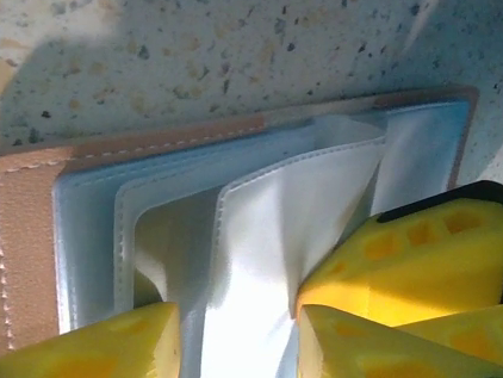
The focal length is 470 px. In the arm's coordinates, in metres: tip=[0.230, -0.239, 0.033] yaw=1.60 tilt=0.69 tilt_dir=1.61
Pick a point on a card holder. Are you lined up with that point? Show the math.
Card holder: at (19, 243)
Where the gripper would land if it went straight down: (206, 297)
Gap right in the image ~ -0.031 m
Gap up in the image ~ 0.023 m
Image right, in the arm's axes = (cos(yaw), sin(yaw)) = (cos(1.60), sin(1.60)) = (-0.029, 1.000)
Image up, in the arm's axes = (-sin(yaw), cos(yaw)) = (-1.000, -0.029)
Move = gap right * image right + gap up * image up = -0.031 * (-0.029, 1.000) + 0.023 * (-1.000, -0.029) = (-0.022, -0.032) m
Goal = tip + move = (0.230, -0.239) + (-0.022, -0.032) = (0.208, -0.271) m
Length of the move = sqrt((-0.022)**2 + (-0.032)**2) = 0.039 m
Lined up (within 0.02 m)? 0.039 >= 0.02, so no
